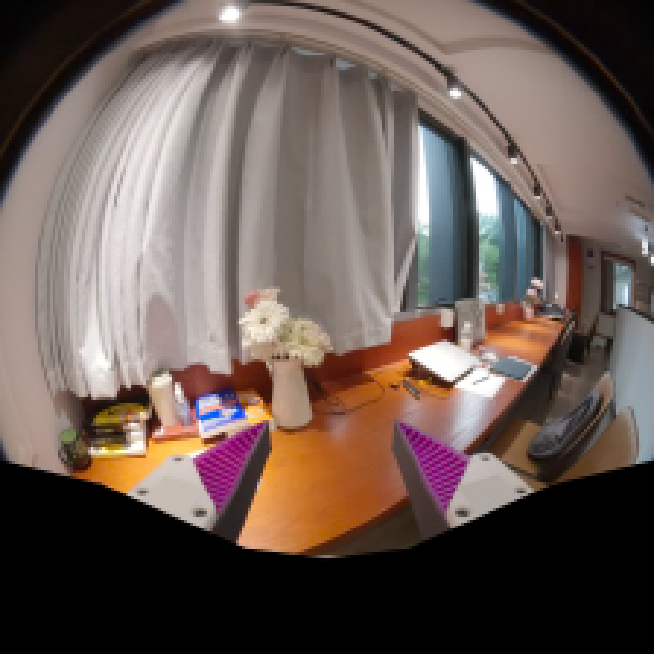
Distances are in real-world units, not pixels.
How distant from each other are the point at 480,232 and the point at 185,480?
6.916 ft

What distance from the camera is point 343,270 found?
799mm

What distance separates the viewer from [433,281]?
1.420 meters

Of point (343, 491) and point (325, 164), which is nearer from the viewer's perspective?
point (343, 491)

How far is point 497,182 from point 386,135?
1.640m

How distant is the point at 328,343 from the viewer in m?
0.671

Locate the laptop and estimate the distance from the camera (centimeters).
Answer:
(445, 360), 103.3 centimeters

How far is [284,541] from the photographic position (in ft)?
1.082

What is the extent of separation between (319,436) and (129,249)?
70.1cm

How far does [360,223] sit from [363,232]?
0.034 m

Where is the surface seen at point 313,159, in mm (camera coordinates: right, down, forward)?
(-49, -597, 772)

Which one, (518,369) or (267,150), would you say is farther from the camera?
(518,369)

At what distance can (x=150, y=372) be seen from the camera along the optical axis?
559 mm

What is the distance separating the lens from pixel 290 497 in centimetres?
44.7

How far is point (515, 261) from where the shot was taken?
2.041 metres

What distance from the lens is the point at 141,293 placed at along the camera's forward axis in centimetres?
49.7

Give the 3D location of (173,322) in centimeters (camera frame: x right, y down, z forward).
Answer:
(-42.4, -1.0, 61.3)

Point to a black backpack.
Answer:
[573, 433]

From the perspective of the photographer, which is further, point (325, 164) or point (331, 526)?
point (325, 164)

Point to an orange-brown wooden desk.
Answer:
(328,439)
